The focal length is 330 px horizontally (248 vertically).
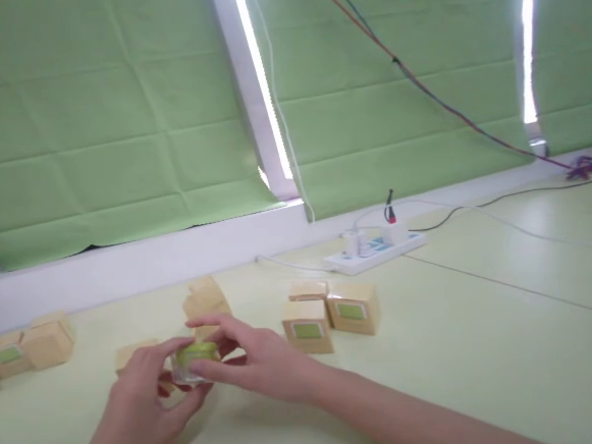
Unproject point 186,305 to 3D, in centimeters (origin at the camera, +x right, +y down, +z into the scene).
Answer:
(-16.5, 16.8, 47.4)

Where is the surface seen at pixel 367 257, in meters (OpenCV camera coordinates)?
(0.125, 0.090, 0.672)

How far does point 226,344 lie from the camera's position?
1.208ft

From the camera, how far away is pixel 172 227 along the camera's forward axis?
0.796 meters

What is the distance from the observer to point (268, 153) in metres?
0.846

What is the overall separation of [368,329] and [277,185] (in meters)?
0.544

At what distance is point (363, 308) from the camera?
0.437 meters

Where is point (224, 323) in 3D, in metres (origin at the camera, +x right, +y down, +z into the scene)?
(-0.073, 0.137, 0.325)

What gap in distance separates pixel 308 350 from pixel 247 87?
0.734 m

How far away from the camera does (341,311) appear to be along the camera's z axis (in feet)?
1.485

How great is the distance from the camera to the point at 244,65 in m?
0.765

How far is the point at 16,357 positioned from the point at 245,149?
2.387 feet

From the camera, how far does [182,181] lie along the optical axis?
790mm

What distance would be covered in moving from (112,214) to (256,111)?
1.577 ft

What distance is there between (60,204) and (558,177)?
52.25 inches

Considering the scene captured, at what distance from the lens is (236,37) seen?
73.9cm

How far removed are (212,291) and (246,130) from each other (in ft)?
1.825

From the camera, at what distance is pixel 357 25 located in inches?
32.47
